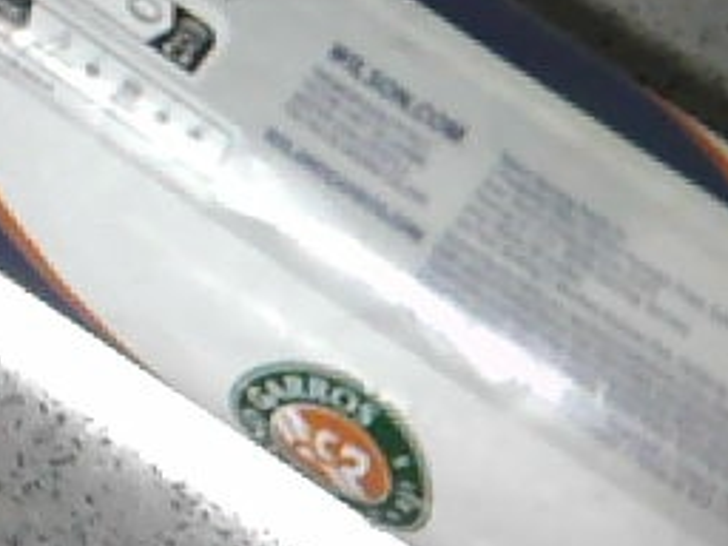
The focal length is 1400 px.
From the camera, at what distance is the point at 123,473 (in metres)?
0.25

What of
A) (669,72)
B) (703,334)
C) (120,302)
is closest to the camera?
(703,334)

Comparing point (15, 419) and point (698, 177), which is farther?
point (15, 419)

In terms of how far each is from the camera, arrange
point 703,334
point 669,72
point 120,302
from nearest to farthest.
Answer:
point 703,334 < point 120,302 < point 669,72

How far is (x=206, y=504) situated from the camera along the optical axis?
0.25m

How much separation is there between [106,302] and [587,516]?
0.07m

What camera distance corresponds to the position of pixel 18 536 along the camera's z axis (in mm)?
254

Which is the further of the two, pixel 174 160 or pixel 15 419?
pixel 15 419

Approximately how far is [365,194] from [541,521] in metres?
0.05

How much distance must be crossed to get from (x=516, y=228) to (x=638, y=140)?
0.02m

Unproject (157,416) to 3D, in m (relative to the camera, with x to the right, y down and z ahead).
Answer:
(-0.036, 0.025, 0.250)

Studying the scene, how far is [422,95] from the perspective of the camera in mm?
179

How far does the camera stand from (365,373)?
178 millimetres

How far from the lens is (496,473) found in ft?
0.58

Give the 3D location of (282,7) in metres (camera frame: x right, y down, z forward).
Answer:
(-0.010, -0.034, 0.183)

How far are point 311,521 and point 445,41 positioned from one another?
0.10 m

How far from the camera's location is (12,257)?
198 mm

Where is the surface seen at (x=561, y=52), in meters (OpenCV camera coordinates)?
(0.027, -0.030, 0.190)

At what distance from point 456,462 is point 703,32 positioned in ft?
0.33

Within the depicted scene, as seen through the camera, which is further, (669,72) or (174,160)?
(669,72)

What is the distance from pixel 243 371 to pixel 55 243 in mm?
30

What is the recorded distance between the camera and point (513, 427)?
173mm

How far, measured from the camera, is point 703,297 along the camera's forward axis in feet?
0.56
